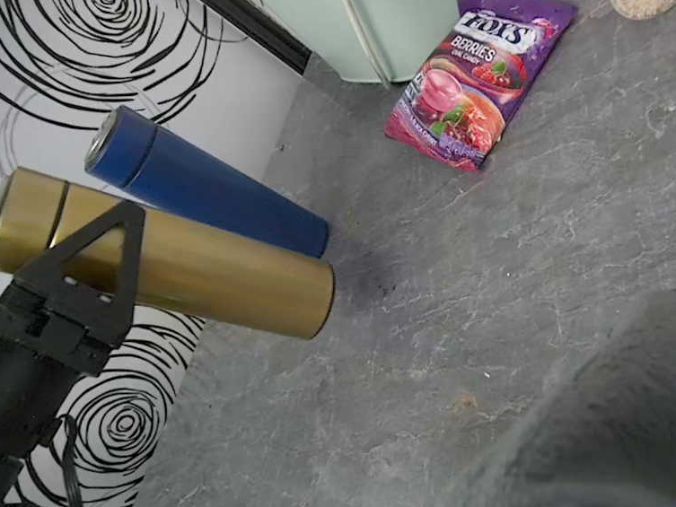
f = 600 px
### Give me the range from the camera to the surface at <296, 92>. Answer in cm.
90.5 centimetres

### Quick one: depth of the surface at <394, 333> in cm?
51.6 centimetres

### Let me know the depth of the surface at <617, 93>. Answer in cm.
41.4 centimetres

